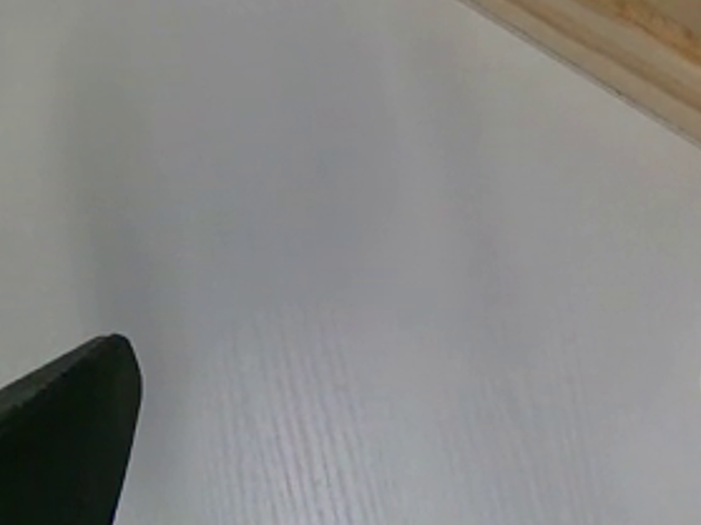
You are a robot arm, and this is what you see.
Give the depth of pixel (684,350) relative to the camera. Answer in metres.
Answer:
0.418 m.
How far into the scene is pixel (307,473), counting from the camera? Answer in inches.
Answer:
Somewhere near 14.5 in.
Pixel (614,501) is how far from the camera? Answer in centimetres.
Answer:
Somewhere near 40.0 cm.
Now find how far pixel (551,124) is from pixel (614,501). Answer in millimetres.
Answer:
Straight line: 160 mm.
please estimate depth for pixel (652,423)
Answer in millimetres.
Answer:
I'd estimate 409 mm.
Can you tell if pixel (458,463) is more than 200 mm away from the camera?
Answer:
Yes
